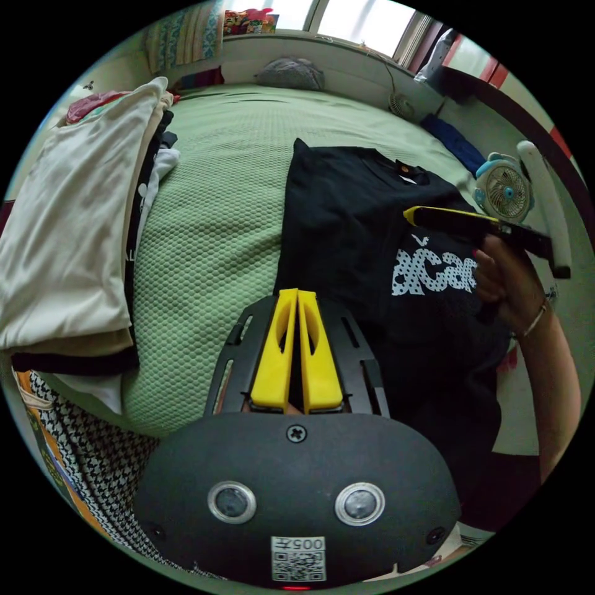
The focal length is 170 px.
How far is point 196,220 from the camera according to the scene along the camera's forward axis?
227mm

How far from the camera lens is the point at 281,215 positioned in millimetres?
261

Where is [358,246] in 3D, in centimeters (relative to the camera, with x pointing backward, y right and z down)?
(-26.4, 9.2, -9.0)

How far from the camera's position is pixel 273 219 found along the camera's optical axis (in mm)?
256

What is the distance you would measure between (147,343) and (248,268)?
0.613 feet

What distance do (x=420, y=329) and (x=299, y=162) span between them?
1.298 feet

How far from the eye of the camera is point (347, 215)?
0.269 metres

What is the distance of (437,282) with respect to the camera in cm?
28.5

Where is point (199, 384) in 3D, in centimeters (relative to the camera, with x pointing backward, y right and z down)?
(-19.6, -13.5, 10.9)

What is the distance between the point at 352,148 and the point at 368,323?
0.459 metres

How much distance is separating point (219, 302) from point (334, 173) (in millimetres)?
342

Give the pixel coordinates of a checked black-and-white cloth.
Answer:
(93, 458)

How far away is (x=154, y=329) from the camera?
194mm

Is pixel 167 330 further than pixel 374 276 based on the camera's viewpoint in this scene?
No

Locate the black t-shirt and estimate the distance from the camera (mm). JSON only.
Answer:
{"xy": [347, 229], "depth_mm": 265}

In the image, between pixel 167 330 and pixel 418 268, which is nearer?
pixel 167 330

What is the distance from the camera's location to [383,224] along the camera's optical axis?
0.283m

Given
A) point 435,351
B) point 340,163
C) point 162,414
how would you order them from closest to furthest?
1. point 162,414
2. point 435,351
3. point 340,163

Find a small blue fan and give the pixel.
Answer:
(505, 192)

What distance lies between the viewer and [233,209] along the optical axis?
9.56 inches
